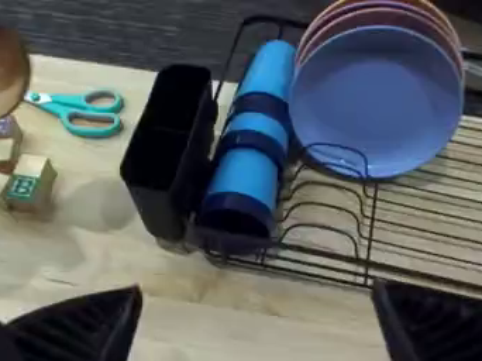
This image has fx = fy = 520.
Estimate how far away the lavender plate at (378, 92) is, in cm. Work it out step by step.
True size ≈ 17.3 cm
Edge pixels: (291, 102), (462, 102)
Size in pixels = 462 - 291 = 171 px
Distance = focal length · true size / size in pixels = 520 · 17.3 / 171 = 52.6 cm
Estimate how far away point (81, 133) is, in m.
0.627
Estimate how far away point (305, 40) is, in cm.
54.3
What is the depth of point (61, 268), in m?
0.553
